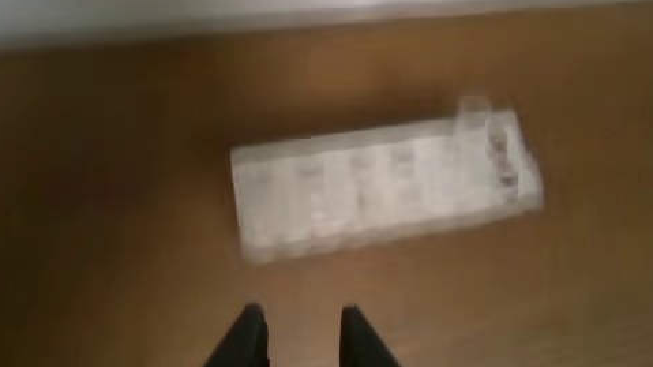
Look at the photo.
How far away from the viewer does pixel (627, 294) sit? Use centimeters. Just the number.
36.1
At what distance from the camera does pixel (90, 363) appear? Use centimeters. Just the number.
30.2
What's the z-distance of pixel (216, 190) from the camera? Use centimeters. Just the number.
34.2
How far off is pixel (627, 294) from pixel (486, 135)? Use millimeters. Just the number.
195
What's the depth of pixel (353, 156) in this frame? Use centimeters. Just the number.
26.7
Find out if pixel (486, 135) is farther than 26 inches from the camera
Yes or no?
No
